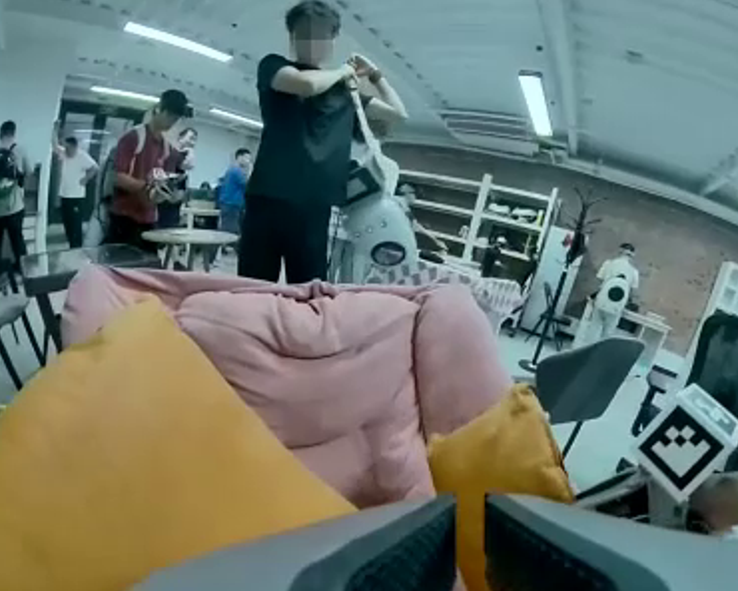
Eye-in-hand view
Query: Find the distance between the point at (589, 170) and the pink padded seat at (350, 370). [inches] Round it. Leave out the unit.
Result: 175
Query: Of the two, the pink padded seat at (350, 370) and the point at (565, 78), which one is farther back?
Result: point at (565, 78)
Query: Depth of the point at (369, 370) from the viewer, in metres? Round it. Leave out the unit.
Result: 0.47
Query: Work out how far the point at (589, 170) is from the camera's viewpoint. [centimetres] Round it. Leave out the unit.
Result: 325
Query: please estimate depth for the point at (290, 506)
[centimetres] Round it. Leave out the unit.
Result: 22
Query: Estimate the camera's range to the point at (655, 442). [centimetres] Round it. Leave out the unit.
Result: 14
